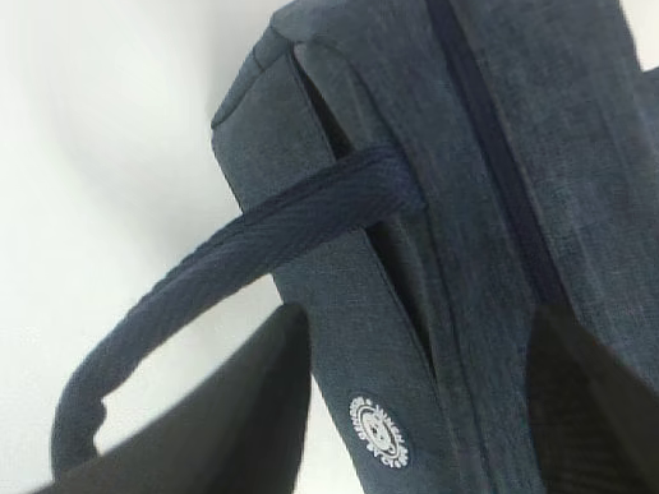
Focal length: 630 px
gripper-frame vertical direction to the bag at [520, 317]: Down
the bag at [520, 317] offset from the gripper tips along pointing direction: 5.0cm
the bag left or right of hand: Right
